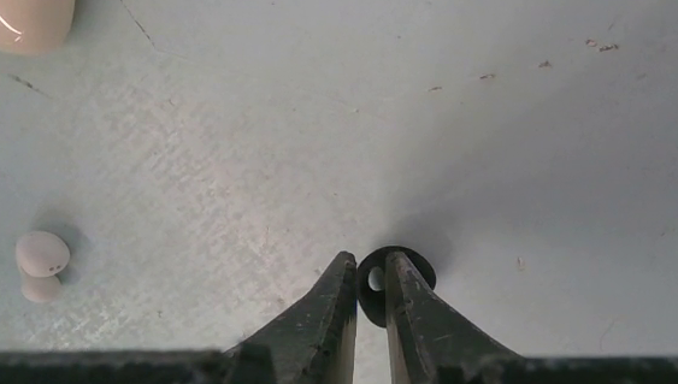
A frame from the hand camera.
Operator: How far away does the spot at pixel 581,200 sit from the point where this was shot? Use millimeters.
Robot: 145mm
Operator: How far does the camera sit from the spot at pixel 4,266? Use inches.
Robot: 8.5in
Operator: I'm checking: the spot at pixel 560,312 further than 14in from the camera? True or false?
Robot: False
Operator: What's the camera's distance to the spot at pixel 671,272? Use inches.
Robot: 5.6in
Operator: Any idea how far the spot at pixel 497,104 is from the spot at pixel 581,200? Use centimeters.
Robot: 3.7cm
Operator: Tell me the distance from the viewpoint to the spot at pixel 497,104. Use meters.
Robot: 0.144m
